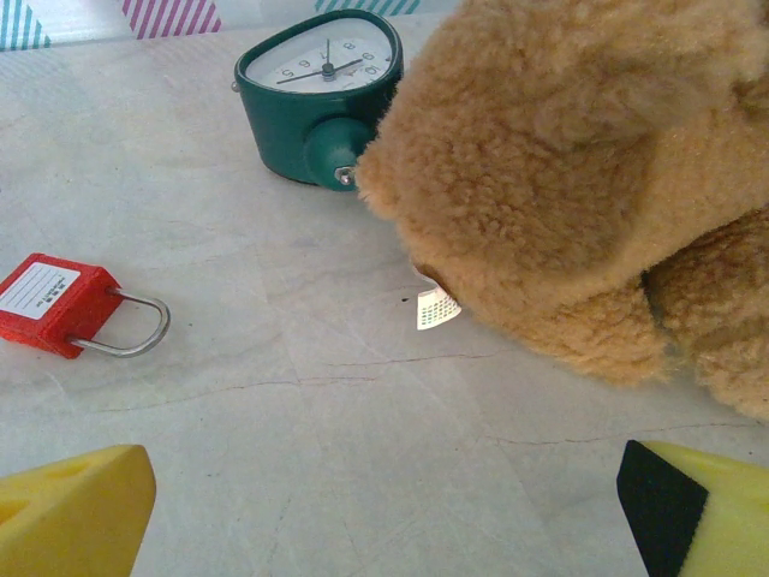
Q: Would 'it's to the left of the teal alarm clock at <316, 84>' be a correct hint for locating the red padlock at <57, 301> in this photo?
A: yes
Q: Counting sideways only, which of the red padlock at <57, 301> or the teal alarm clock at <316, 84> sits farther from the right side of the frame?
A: the red padlock
